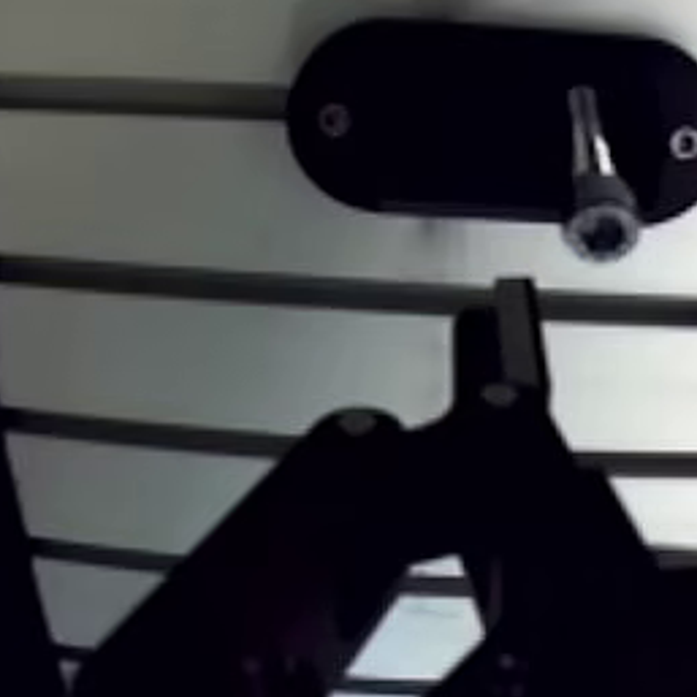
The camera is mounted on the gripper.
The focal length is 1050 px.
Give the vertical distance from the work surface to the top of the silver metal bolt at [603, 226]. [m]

0.057

